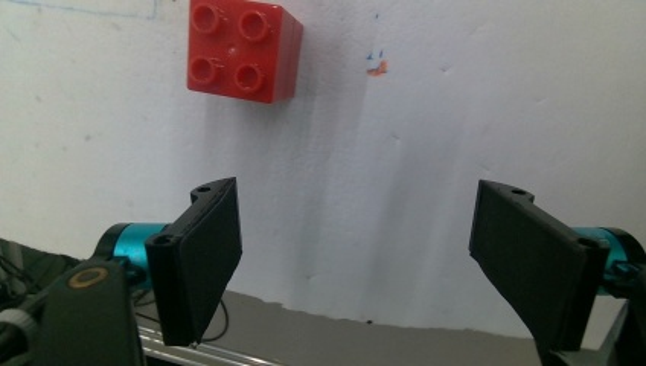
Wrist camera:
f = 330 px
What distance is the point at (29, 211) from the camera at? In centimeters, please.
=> 18.5 cm
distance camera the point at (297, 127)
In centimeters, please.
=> 15.3 cm
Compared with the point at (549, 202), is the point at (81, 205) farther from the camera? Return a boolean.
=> True
